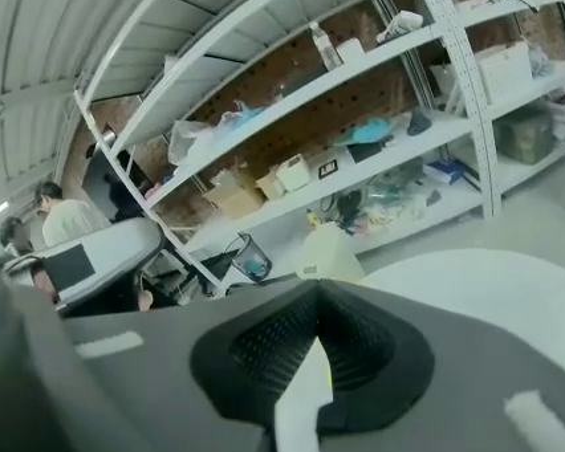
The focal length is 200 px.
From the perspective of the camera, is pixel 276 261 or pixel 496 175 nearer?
pixel 496 175

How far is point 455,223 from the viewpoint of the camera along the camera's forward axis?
89.2cm

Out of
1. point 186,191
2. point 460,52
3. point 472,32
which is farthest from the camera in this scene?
point 186,191

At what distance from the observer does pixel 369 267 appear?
112.4cm

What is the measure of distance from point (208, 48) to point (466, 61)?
3.488 ft

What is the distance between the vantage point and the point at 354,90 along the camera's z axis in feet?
3.51

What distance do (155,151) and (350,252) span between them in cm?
200.9

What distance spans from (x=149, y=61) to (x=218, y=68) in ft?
2.08

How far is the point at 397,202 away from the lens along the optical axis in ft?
3.41

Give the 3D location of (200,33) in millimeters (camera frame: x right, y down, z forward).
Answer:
(-656, -1299, 1001)

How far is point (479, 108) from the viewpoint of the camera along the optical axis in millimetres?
481

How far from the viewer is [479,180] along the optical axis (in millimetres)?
740

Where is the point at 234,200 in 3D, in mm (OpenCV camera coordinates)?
(-275, -137, 1137)

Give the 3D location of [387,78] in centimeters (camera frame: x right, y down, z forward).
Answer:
(66.9, -94.6, 95.6)

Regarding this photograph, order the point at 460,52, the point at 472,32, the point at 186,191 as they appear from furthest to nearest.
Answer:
1. the point at 186,191
2. the point at 472,32
3. the point at 460,52

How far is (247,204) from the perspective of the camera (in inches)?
44.86

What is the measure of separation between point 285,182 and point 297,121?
59.7 centimetres

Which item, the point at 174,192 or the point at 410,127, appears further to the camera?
the point at 174,192

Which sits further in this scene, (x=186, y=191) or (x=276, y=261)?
(x=186, y=191)

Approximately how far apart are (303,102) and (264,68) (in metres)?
0.78

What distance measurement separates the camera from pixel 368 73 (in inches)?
38.36

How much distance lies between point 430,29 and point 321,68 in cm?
45.5

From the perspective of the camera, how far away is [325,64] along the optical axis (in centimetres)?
62.9
